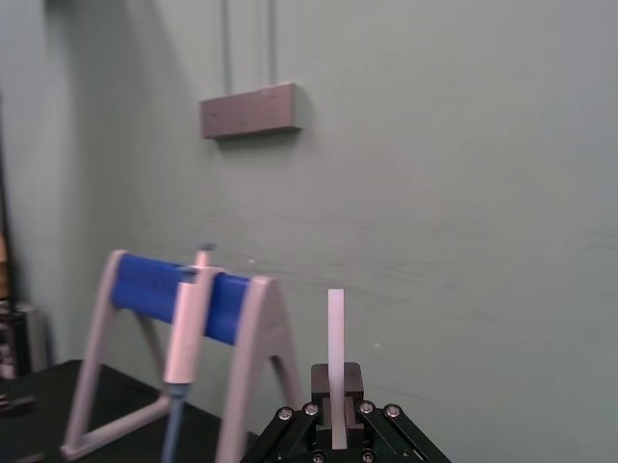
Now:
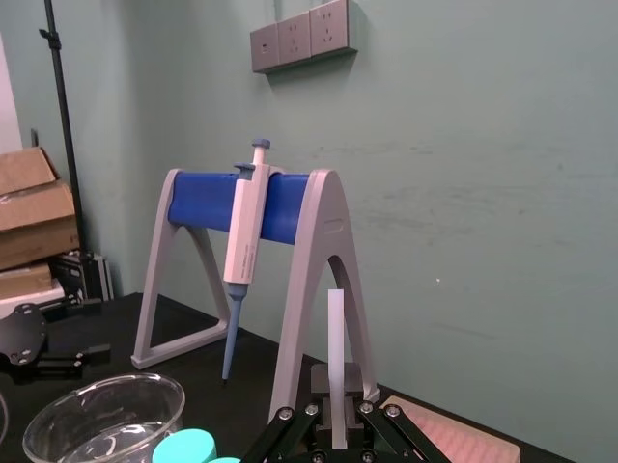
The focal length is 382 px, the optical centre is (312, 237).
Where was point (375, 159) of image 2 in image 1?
[317, 229]
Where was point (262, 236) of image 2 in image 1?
[205, 334]
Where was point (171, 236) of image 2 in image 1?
[113, 317]
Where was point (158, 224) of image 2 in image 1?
[100, 307]
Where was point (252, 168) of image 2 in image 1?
[195, 272]
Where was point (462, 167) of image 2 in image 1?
[395, 242]
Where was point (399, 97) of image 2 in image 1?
[339, 175]
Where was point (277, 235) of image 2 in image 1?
[220, 334]
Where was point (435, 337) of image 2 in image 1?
[374, 399]
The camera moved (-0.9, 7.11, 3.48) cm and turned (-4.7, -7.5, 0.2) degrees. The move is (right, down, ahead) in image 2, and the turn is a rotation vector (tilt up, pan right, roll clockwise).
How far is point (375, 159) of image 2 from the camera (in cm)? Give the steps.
Same point in image 1: (317, 229)
Lens distortion: small
With the camera's turn undone = (317, 229) rotated by (4.7, 7.5, -0.2) degrees = (367, 197)
Shift in y = 197 - 159 = 38 px
Pixels from centre = 197 - 237 = -40 px
Depth = (focal length * move down - pixels from centre * move ahead) / shift = (382 * 7.11 - (-40) * 3.48) / 38 = (2716.02 - (-139.2)) / 38 = 2855.22 / 38 = 75.1 cm
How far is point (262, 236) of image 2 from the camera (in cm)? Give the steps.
Same point in image 1: (205, 334)
Lens distortion: small
With the camera's turn undone = (205, 334) rotated by (4.7, 7.5, -0.2) degrees = (259, 299)
Shift in y = 299 - 236 = 63 px
Pixels from centre = 299 - 237 = 62 px
Depth = (focal length * move down - pixels from centre * move ahead) / shift = (382 * 7.11 - 62 * 3.48) / 63 = (2716.02 - 215.76) / 63 = 2500.26 / 63 = 39.7 cm
